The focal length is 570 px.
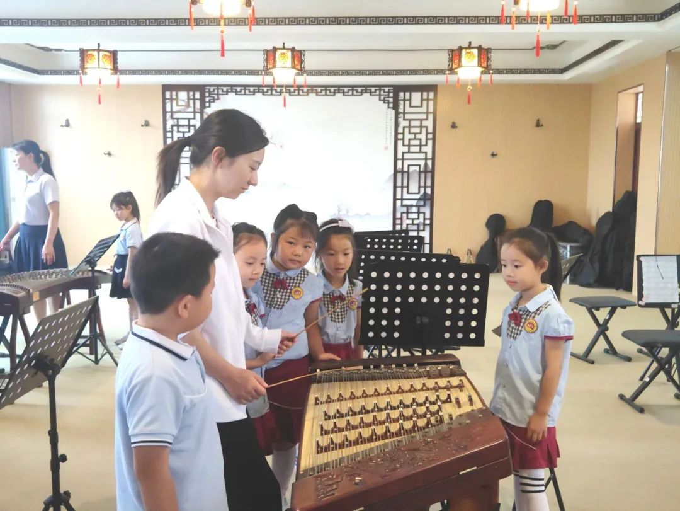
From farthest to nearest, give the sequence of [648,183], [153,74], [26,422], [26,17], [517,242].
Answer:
[153,74]
[648,183]
[26,17]
[26,422]
[517,242]

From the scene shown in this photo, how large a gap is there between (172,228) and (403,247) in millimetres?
2858

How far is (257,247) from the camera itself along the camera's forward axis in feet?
6.30

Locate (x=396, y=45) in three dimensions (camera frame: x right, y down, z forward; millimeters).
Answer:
(728, -2678, 7336)

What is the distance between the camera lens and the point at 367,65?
801 cm

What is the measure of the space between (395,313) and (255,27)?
442 centimetres

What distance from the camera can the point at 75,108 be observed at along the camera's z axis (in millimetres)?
8617

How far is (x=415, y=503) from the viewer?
1098 mm

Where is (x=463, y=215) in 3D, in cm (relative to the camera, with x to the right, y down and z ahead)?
(186, -61, 868)

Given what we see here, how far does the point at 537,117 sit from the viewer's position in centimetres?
848

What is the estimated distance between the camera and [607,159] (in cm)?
797

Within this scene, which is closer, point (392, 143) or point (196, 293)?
point (196, 293)

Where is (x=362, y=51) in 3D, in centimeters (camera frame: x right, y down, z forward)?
(30, -272, 770)

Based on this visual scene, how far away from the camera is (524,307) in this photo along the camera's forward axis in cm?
193

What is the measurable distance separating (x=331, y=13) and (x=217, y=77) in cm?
325

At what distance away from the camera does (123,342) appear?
4879 mm

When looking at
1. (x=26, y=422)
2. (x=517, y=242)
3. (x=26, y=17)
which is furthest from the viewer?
(x=26, y=17)

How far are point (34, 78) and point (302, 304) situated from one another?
7768mm

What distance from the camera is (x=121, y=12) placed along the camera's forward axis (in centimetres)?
551

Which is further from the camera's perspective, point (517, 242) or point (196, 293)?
point (517, 242)

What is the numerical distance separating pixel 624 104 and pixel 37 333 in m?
7.87

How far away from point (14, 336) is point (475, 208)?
6.53 metres

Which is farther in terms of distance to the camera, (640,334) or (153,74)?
(153,74)
